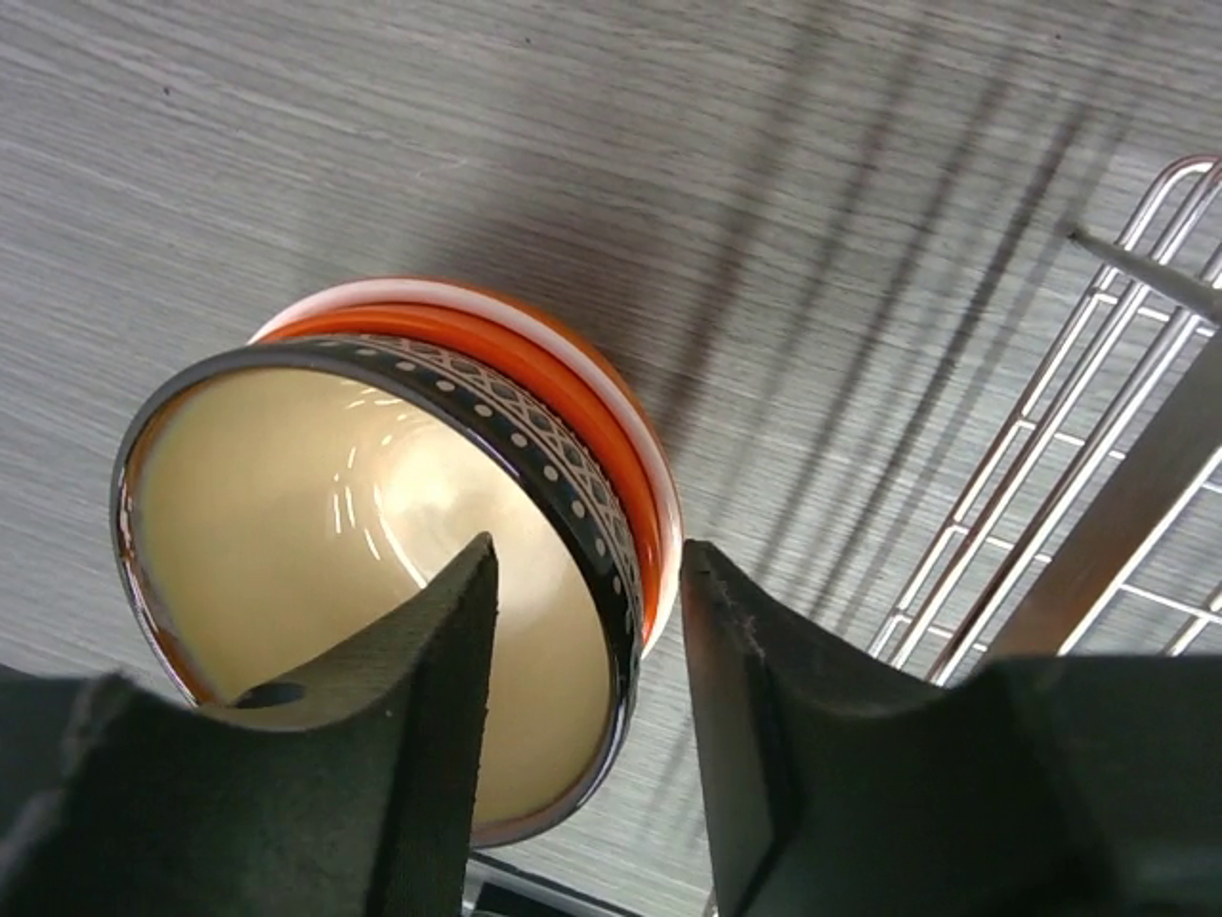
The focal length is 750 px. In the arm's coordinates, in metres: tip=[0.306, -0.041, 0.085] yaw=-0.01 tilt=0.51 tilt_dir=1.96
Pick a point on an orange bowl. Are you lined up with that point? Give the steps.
Orange bowl: pixel (615, 436)
Where the gripper would land: (650, 428)
Offset right in the picture ~ 0.002 m
Offset up in the picture ~ 0.022 m
Picture right, in the arm's axes = (cos(yaw), sin(yaw)) = (cos(-0.01), sin(-0.01)) = (1.000, -0.010)
Picture up, in the arm's axes = (-sin(yaw), cos(yaw)) = (0.010, 1.000)
Move = offset right * picture right + offset up * picture up = 0.002 * (1.000, -0.010) + 0.022 * (0.010, 1.000) = (0.002, 0.022) m
Goal = tip + move = (0.306, -0.041) + (0.002, 0.022) = (0.308, -0.019) m
Length of the move = sqrt(0.002**2 + 0.022**2) = 0.022 m
Lined up (within 0.02 m)? 0.022 >= 0.02, so no
